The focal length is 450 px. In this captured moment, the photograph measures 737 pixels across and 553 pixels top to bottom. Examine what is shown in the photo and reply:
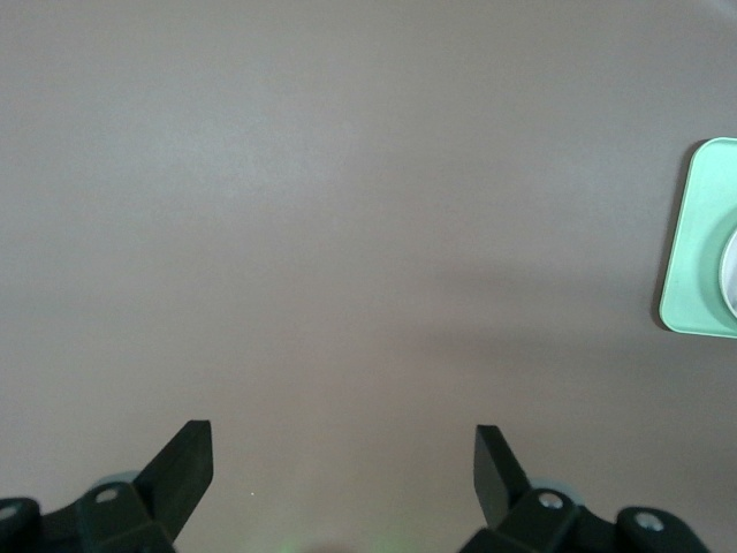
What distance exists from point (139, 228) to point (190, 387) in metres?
0.238

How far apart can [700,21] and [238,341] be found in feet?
2.475

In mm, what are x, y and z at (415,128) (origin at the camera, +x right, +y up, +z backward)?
(58, 206, -600)

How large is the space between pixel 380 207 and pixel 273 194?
148 millimetres

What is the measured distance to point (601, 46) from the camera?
0.585 meters

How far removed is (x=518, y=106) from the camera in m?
0.595

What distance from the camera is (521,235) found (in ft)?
2.024

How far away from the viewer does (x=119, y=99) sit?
59.8cm

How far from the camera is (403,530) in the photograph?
0.675 meters

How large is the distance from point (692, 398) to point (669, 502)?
6.51 inches

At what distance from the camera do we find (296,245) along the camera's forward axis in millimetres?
621

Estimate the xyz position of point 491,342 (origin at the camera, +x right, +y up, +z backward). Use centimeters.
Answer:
(17.0, -8.7, -63.6)

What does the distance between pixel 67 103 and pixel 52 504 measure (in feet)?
1.934

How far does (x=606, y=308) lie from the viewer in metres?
0.629

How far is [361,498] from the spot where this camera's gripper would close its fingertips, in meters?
0.569

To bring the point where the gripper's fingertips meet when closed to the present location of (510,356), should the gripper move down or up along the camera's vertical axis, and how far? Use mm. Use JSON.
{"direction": "down", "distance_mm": 45}

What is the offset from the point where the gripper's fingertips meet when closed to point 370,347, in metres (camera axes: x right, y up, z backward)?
(0.008, -0.032, -0.474)

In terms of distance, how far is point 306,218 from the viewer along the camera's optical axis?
0.616 m

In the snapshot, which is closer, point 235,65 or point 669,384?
point 235,65

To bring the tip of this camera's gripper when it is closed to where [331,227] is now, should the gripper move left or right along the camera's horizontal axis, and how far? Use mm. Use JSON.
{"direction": "left", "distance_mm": 46}

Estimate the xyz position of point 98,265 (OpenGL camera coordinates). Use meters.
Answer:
(-0.387, 0.022, -0.627)

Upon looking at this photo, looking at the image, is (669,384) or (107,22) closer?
(107,22)

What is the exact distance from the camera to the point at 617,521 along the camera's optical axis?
0.098 m

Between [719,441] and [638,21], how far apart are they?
23.77 inches

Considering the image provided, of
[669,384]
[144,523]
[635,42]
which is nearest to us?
[144,523]

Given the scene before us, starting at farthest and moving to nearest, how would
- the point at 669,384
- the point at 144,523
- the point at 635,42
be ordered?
the point at 669,384 → the point at 635,42 → the point at 144,523

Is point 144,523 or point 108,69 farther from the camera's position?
point 108,69
